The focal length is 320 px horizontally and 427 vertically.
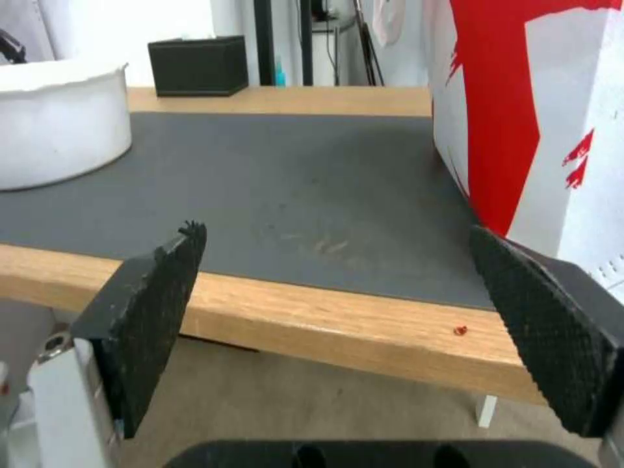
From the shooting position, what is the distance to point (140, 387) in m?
0.080

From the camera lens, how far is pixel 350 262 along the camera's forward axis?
0.255 m

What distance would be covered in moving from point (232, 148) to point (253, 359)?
870 millimetres

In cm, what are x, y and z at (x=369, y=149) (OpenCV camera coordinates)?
(8.0, -8.3, 43.8)

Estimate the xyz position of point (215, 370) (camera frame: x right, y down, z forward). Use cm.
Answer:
(-35.8, 39.5, 117.2)

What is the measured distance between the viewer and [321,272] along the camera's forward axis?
0.248 m

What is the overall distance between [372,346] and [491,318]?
0.267ft

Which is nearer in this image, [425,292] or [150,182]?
[425,292]

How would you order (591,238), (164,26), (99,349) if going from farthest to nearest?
(164,26) > (591,238) > (99,349)

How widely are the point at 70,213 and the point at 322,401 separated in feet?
2.946

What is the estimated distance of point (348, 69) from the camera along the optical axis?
2.285m

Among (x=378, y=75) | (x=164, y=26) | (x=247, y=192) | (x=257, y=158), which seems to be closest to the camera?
(x=247, y=192)

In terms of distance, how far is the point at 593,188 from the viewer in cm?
17.0

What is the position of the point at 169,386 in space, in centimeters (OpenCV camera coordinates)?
(-51.4, 42.8, 113.4)

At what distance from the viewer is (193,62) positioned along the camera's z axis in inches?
29.38

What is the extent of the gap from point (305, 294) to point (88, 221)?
0.246m

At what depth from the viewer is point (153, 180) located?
1.300 feet

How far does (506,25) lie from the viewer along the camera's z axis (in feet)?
0.609

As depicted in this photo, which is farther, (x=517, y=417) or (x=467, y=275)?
(x=517, y=417)

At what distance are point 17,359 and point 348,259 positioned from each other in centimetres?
133.3

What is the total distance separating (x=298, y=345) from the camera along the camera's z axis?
8.59 inches

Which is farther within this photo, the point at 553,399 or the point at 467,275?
the point at 467,275

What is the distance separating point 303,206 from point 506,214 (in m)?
0.181
